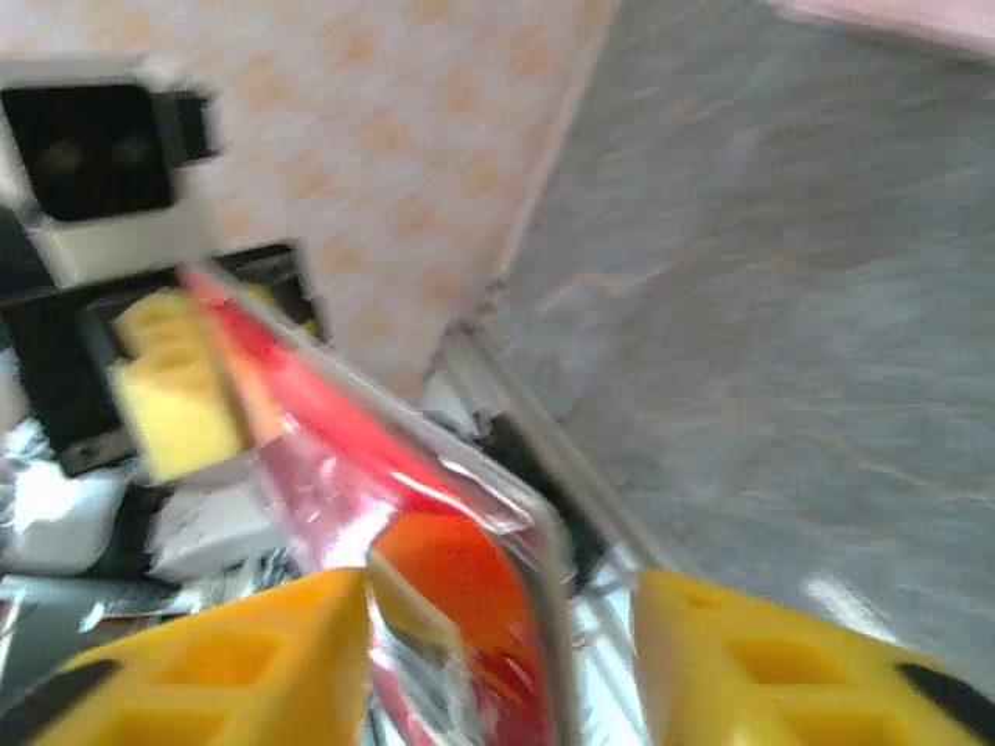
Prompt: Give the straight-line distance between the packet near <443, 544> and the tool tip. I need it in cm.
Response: 2.5 cm

